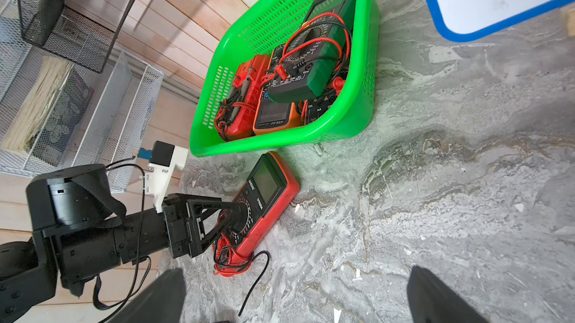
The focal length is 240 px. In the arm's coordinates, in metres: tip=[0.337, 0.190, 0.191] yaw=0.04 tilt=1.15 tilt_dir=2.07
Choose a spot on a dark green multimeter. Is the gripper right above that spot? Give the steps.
Dark green multimeter: pixel (310, 63)
Where the gripper would land: (445, 286)
Error right in the image: about -0.052 m
Error up in the image: about 0.200 m
Image right, in the arm's axes = (cos(yaw), sin(yaw)) = (cos(0.04), sin(0.04)) = (0.999, 0.040)
Image up, in the arm's axes = (-sin(yaw), cos(yaw)) = (-0.040, 0.999)
Move = error right * image right + error up * image up = -0.052 * (0.999, 0.040) + 0.200 * (-0.040, 0.999) = (-0.060, 0.198) m
Goal = tip + move = (0.337, 0.190) + (-0.060, 0.198) = (0.277, 0.388) m
Length of the move = sqrt((-0.060)^2 + 0.198^2) = 0.207 m
Lined up (within 0.02 m)? 0.207 >= 0.02, so no
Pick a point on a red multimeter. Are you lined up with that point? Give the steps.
Red multimeter: pixel (270, 189)
Where the gripper would land: (445, 286)
Error right in the image: about -0.199 m
Error up in the image: about 0.117 m
Image right, in the arm's axes = (cos(yaw), sin(yaw)) = (cos(0.04), sin(0.04)) = (0.999, 0.040)
Image up, in the arm's axes = (-sin(yaw), cos(yaw)) = (-0.040, 0.999)
Move = error right * image right + error up * image up = -0.199 * (0.999, 0.040) + 0.117 * (-0.040, 0.999) = (-0.203, 0.109) m
Goal = tip + move = (0.337, 0.190) + (-0.203, 0.109) = (0.134, 0.299) m
Length of the move = sqrt((-0.203)^2 + 0.109^2) = 0.230 m
Lined up (within 0.02 m)? 0.230 >= 0.02, so no
